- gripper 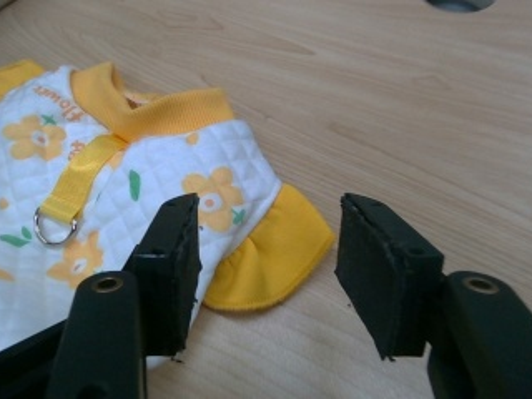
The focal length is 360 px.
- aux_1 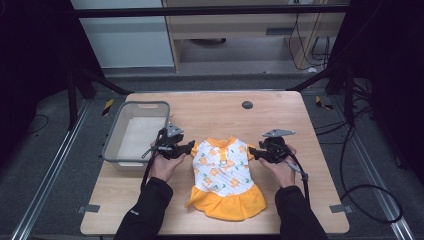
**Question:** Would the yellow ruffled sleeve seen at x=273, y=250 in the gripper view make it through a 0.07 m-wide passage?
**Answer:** yes

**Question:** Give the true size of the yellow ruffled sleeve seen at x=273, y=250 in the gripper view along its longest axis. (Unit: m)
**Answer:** 0.06 m

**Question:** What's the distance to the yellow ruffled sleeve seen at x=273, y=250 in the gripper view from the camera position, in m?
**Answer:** 0.15 m

